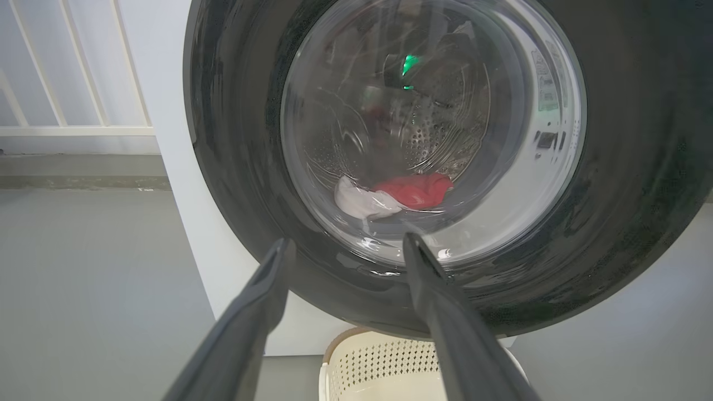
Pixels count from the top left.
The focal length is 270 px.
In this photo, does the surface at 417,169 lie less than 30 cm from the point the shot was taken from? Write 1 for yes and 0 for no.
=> 0
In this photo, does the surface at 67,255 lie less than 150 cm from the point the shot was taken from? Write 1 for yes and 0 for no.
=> 1
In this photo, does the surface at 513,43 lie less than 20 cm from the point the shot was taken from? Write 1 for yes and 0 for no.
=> 0
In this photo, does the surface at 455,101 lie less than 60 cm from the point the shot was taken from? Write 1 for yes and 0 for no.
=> 1
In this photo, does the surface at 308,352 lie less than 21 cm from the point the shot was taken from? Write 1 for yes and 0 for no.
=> 0
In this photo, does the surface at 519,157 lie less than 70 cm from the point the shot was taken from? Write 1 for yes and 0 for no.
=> 1
